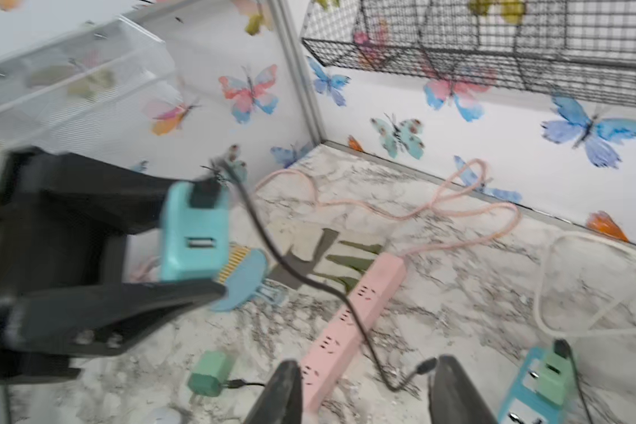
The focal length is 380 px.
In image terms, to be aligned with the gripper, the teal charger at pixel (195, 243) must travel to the right.
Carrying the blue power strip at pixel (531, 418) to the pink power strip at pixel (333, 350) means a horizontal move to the left in the frame.
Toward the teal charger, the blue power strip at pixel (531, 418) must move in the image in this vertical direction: up.
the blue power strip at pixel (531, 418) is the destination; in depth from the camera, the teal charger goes farther
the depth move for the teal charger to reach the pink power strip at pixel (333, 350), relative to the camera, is farther
